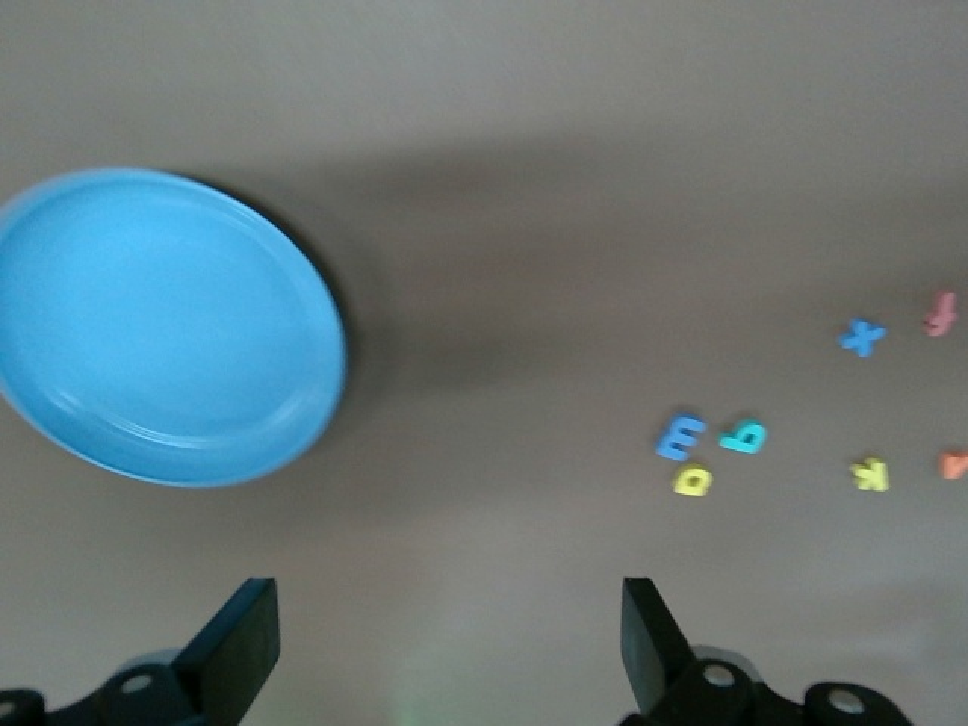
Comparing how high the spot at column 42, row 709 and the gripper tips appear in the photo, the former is lower.
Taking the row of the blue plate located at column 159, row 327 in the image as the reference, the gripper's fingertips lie below it.
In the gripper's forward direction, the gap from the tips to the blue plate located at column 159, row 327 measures 19.4 centimeters.
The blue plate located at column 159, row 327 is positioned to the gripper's left.
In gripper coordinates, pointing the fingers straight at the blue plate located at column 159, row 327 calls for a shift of 18.9 centimeters left and 7.1 centimeters up.
